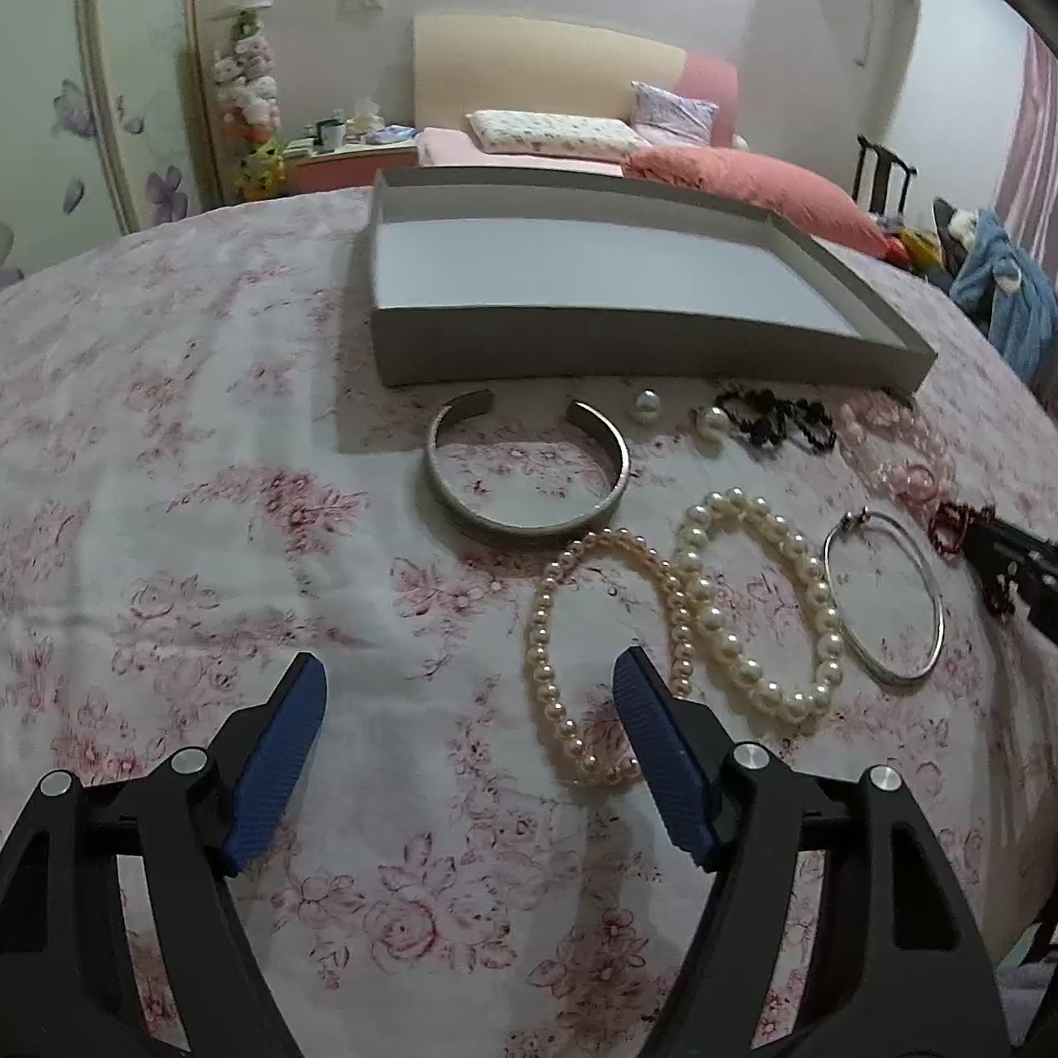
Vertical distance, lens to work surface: 0.123 meters.
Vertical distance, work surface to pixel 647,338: 0.022 meters.
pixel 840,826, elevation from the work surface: 0.053 meters.
